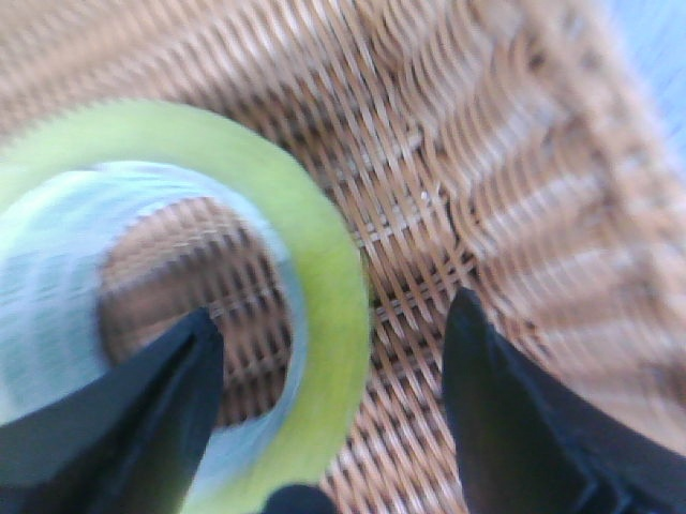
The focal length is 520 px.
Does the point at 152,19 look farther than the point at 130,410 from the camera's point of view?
Yes

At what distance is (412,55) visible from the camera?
162 millimetres

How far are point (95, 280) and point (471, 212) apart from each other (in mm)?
125

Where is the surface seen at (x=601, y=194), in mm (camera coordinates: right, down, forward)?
(60, -9, 123)

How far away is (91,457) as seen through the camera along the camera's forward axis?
6.6cm

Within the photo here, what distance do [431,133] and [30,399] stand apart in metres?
0.135

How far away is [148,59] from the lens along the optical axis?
0.606ft

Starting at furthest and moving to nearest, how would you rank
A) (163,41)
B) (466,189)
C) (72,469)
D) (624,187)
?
(163,41)
(466,189)
(624,187)
(72,469)

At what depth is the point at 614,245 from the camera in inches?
4.92

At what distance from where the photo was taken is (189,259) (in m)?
0.180

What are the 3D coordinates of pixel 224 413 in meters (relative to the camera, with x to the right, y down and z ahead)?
(-0.040, 0.061, 0.177)

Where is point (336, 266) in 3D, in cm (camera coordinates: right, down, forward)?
(-0.2, 0.8, 12.3)

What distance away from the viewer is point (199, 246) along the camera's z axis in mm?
180

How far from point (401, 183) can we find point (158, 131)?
3.15 inches

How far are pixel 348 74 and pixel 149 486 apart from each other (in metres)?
0.136

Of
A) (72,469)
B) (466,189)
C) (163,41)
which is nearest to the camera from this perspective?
(72,469)

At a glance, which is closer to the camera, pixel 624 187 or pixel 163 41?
pixel 624 187

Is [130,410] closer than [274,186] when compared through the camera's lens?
Yes

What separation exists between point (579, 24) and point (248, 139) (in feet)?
0.257

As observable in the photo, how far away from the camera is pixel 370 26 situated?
0.174 meters

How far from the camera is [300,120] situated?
0.179 m

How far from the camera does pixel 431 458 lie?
6.75 inches

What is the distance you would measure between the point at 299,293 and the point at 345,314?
12mm
